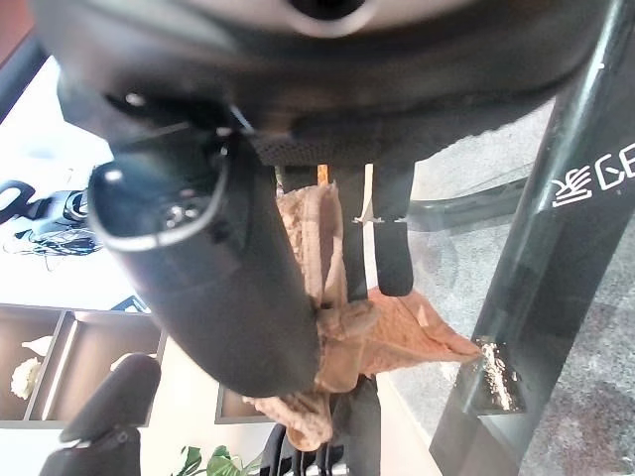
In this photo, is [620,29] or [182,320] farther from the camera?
[620,29]

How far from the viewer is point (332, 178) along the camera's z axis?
4.12 inches

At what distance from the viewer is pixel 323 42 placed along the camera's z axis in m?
0.042

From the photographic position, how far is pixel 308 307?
3.26 inches

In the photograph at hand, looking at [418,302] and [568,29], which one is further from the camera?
[418,302]

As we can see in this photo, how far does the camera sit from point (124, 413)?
0.128 metres

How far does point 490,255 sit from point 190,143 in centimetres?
70.1

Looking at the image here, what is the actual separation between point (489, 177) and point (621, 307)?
0.557 meters

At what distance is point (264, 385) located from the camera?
0.081 m

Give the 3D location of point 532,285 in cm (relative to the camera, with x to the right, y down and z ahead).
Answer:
(16.5, 3.0, 22.7)

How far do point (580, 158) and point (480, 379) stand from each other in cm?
19.4

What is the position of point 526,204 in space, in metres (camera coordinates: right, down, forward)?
(0.162, -0.032, 0.230)

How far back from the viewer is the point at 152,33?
0.040m

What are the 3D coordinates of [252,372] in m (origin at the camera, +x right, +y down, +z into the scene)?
(-0.017, 0.032, 0.076)

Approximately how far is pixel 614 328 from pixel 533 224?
8.3 cm

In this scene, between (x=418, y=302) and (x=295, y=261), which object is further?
(x=418, y=302)

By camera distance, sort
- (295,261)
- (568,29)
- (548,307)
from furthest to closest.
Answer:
(548,307) → (295,261) → (568,29)

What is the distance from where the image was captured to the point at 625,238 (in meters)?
0.173

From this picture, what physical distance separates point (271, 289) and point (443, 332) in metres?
0.126

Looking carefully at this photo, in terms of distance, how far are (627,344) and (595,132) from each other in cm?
13.3

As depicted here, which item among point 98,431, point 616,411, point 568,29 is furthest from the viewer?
point 616,411

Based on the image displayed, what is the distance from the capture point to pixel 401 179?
0.338 ft

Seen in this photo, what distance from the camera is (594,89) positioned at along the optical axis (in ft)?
0.633
